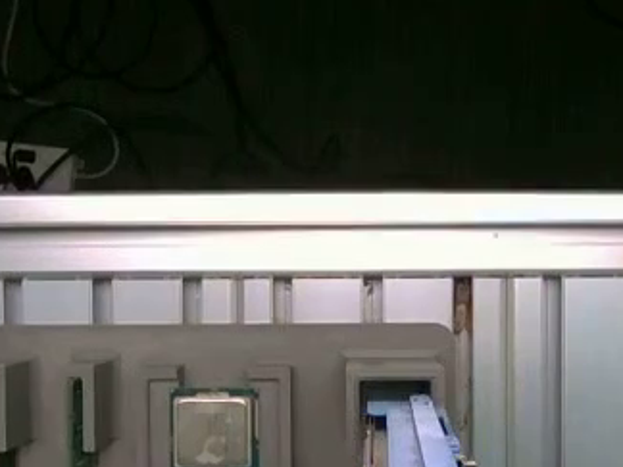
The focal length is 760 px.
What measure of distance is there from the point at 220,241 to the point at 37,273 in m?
0.082

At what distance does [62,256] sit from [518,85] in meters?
0.944

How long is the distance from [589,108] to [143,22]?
2.279 feet

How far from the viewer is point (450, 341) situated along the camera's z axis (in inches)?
12.82

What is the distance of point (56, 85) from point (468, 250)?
1.019 metres

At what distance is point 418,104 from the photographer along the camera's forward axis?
1164 millimetres

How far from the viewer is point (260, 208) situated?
1.115 ft

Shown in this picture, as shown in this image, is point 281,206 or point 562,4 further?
point 562,4

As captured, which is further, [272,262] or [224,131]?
[224,131]

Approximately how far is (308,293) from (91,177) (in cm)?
93.2

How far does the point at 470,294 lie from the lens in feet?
1.097

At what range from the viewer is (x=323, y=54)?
46.41 inches

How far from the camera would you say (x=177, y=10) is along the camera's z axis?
120.1cm

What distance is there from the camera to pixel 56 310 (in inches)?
13.53

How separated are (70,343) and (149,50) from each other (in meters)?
0.937

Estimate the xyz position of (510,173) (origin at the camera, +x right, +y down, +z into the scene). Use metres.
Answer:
(0.305, -0.091, 1.149)

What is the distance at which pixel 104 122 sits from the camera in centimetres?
120.4

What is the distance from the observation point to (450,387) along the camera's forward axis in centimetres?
32.6

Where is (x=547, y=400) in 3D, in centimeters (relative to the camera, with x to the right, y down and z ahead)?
(10.5, 7.5, 32.8)

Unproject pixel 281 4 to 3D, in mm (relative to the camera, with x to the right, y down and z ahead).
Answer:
(-43, -346, 1187)

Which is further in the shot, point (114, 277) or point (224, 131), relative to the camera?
point (224, 131)
